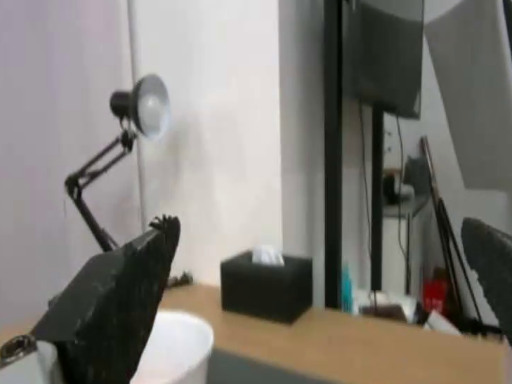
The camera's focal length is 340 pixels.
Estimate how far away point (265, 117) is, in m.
0.865
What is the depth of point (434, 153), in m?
2.688
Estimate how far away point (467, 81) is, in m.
1.525
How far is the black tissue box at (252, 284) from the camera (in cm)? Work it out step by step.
Actual span ≈ 22.2 cm
Opposite edges: (220, 280), (311, 292)
Apparent span = √((311 - 220)² + (292 - 280)²) = 92 px
Depth = focal length × actual span / apparent span = 340 × 22.2 / 92 = 82.0 cm
